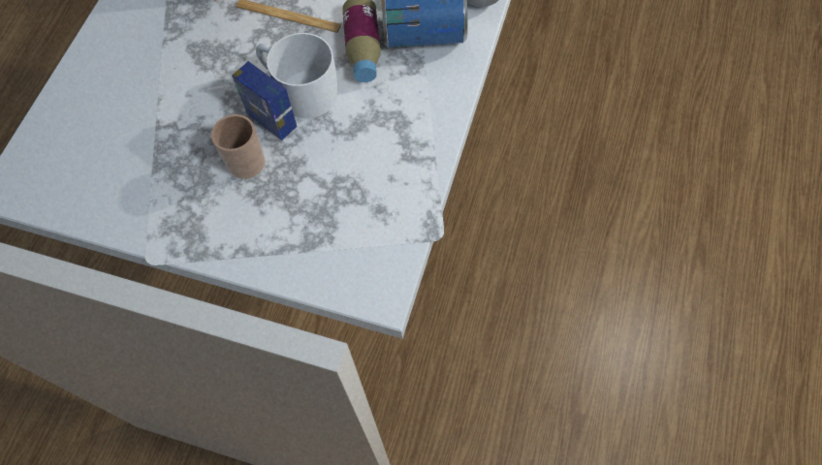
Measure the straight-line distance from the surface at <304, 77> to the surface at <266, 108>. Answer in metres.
about 0.114m
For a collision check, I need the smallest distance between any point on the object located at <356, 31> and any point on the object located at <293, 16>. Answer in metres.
about 0.011m
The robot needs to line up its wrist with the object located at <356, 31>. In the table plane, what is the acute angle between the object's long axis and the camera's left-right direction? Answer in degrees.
about 84 degrees
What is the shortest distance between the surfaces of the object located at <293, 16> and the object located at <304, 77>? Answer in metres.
about 0.070m
